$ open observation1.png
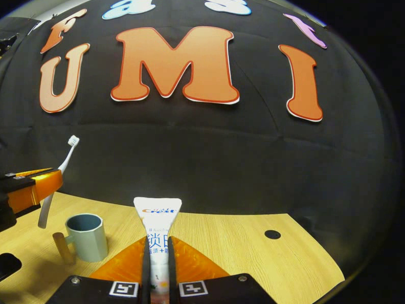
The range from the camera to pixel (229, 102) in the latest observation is 40.4 centimetres.
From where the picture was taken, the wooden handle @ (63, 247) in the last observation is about 14.6 centimetres away.
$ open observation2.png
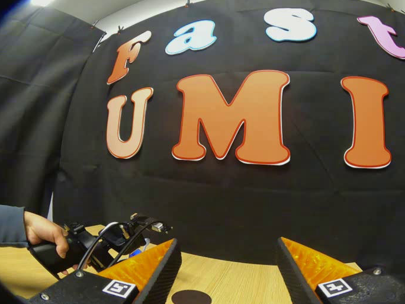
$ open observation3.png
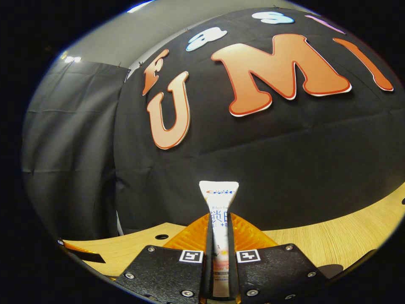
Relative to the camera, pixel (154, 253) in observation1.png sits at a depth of 9.7 centimetres.
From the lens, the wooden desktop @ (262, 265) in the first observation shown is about 24.6 centimetres away.
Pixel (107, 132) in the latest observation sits 66.9 centimetres from the camera.
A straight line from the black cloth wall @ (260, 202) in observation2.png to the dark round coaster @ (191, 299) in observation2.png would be 33.5 centimetres long.
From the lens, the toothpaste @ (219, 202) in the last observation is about 14.0 centimetres away.
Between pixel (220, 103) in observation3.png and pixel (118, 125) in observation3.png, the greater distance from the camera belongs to pixel (118, 125) in observation3.png.
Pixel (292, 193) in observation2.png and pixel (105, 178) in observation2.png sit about 73.2 centimetres from each other.
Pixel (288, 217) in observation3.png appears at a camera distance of 24.9 centimetres.
